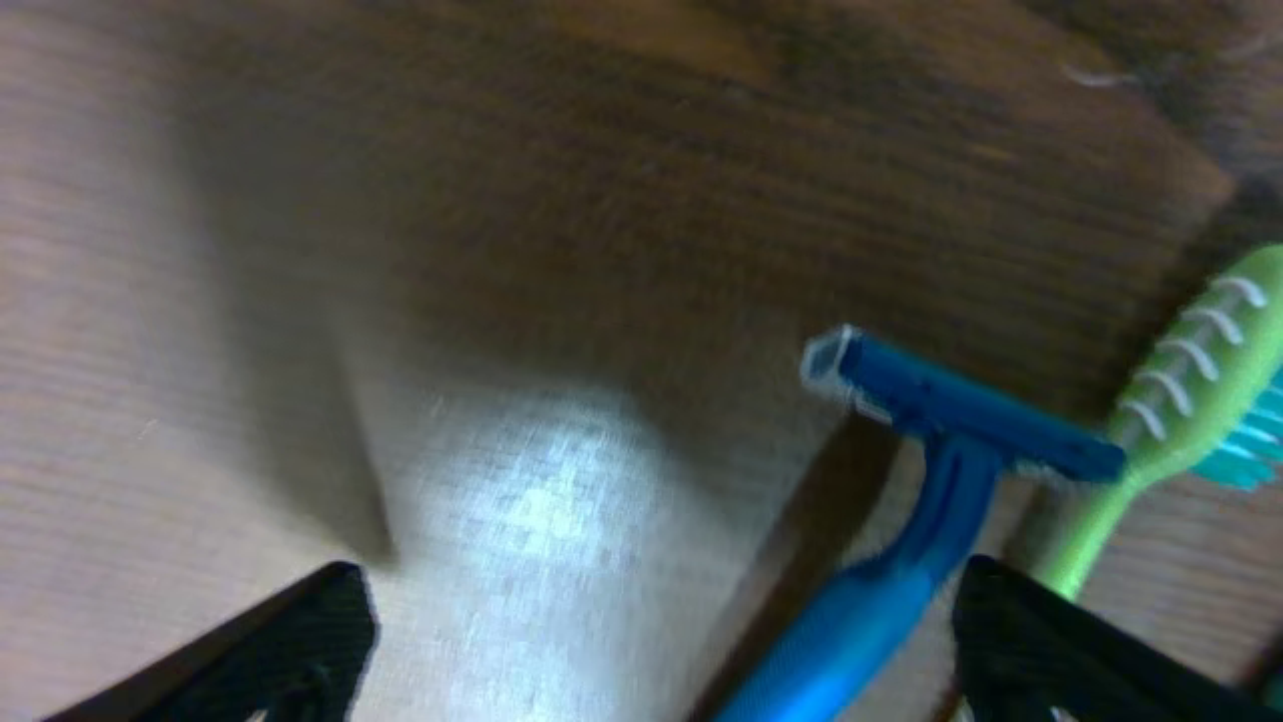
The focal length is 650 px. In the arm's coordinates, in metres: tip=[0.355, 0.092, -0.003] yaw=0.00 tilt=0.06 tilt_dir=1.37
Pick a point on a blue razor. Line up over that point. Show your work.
Blue razor: pixel (987, 434)
Spot straight below the gripper: (639, 559)
Error right in the image ≈ 0.043 m
Error up in the image ≈ 0.028 m
Image right, in the arm's axes = (cos(yaw), sin(yaw)) = (cos(0.00), sin(0.00)) = (1.000, 0.000)
Image up, in the arm's axes = (-sin(yaw), cos(yaw)) = (0.000, 1.000)
Move = error right * image right + error up * image up = 0.043 * (1.000, 0.000) + 0.028 * (0.000, 1.000) = (0.043, 0.028) m
Target = tip + move = (0.355, 0.092) + (0.043, 0.028) = (0.398, 0.120) m
Distance to move = sqrt(0.043^2 + 0.028^2) = 0.051 m
Lined up before moving (within 0.02 m)? 0.051 >= 0.02, so no
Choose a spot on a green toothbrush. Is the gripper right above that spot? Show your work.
Green toothbrush: pixel (1195, 420)
Spot straight below the gripper: (639, 559)
Error right in the image ≈ 0.068 m
Error up in the image ≈ 0.031 m
Image right, in the arm's axes = (cos(yaw), sin(yaw)) = (cos(0.00), sin(0.00)) = (1.000, 0.000)
Image up, in the arm's axes = (-sin(yaw), cos(yaw)) = (0.000, 1.000)
Move = error right * image right + error up * image up = 0.068 * (1.000, 0.000) + 0.031 * (0.000, 1.000) = (0.068, 0.031) m
Target = tip + move = (0.355, 0.092) + (0.068, 0.031) = (0.423, 0.123) m
Distance to move = sqrt(0.068^2 + 0.031^2) = 0.075 m
Lined up (within 0.02 m)? 0.075 >= 0.02, so no
